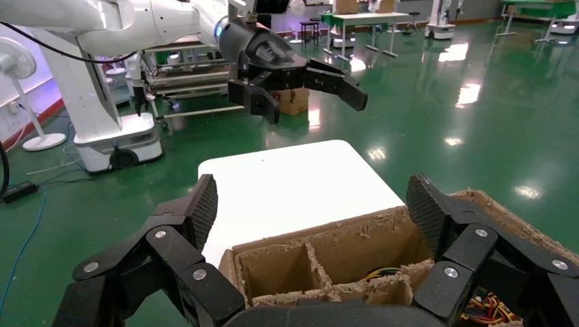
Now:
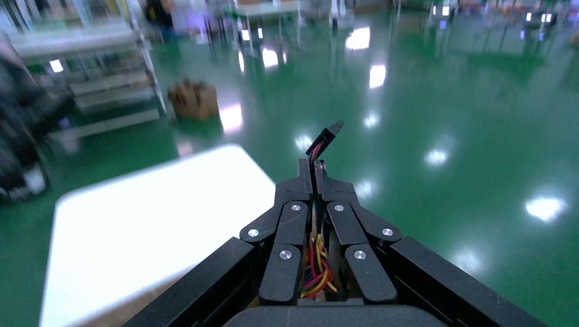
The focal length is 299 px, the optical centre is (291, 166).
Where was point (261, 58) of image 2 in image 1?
[349, 64]
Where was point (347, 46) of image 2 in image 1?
[441, 59]
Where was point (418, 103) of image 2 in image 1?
[519, 125]
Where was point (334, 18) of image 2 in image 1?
[432, 28]
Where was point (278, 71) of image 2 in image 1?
[364, 78]
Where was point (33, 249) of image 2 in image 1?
[150, 202]
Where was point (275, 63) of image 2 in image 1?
[362, 70]
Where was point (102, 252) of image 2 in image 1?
[236, 205]
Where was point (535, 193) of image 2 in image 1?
out of view
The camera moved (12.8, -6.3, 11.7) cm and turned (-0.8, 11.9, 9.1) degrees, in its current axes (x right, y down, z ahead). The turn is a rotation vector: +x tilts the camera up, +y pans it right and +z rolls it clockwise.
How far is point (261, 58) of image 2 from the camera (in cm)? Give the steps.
Same point in image 1: (349, 64)
Lens distortion: small
Corrected for the turn = (349, 64) rotated by (0.8, -11.9, -9.1) degrees = (270, 58)
Parallax in x = 270 - 261 = 9 px, too small to triangulate
Depth by eye ≈ 396.1 cm
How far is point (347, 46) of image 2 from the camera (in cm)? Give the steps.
Same point in image 1: (441, 59)
Lens distortion: small
Corrected for the turn = (441, 59) rotated by (0.8, -11.9, -9.1) degrees = (353, 46)
Parallax in x = 353 - 347 = 6 px, too small to triangulate
Depth by eye ≈ 424.4 cm
